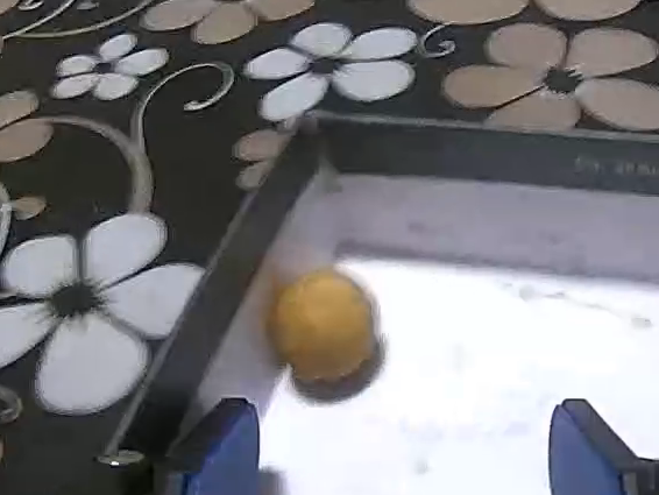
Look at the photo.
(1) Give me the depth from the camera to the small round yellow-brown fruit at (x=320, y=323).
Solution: 18.1 cm
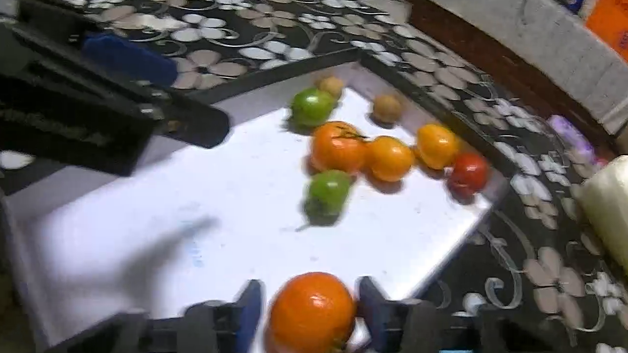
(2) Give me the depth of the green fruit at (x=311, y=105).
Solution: 26.1 cm
